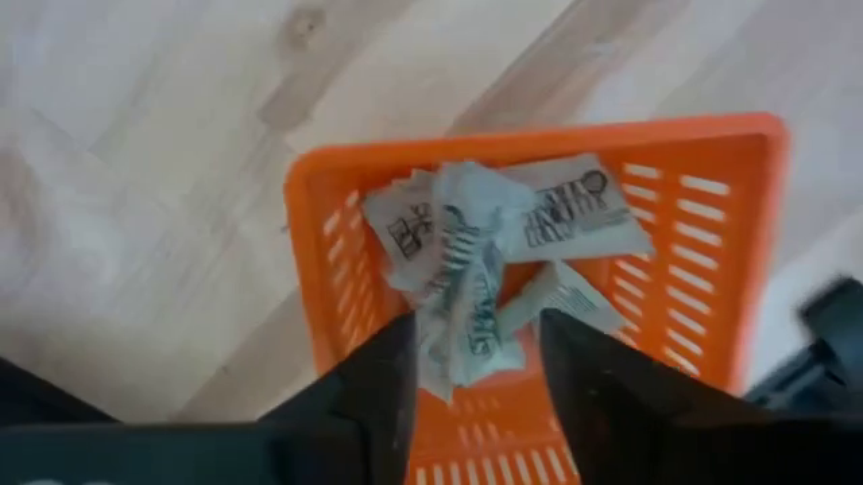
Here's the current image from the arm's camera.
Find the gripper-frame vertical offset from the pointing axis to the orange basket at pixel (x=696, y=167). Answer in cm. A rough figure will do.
up 4 cm

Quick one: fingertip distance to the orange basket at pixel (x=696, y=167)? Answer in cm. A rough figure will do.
7 cm

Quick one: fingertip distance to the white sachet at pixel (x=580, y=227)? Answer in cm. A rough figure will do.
5 cm

